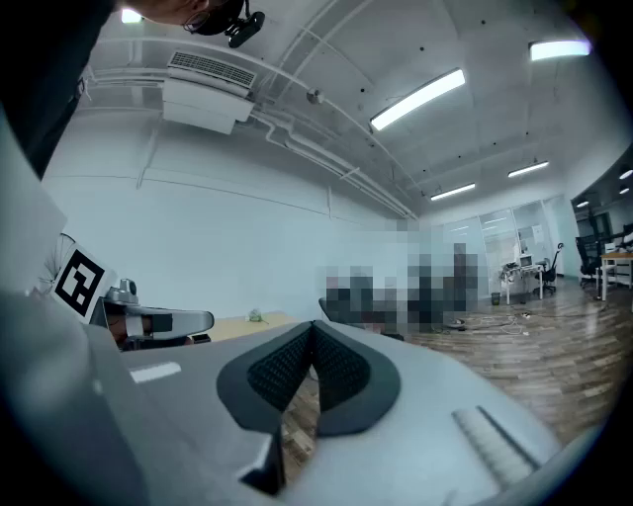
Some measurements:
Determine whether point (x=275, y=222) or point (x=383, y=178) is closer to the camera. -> Point (x=275, y=222).
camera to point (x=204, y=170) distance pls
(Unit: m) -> 1.46m.
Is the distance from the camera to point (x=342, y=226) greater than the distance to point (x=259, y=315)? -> Yes.
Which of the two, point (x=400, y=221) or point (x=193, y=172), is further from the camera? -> Point (x=400, y=221).
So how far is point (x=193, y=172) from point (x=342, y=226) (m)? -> 2.50m.
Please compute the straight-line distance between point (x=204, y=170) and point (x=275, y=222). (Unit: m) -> 1.12m.
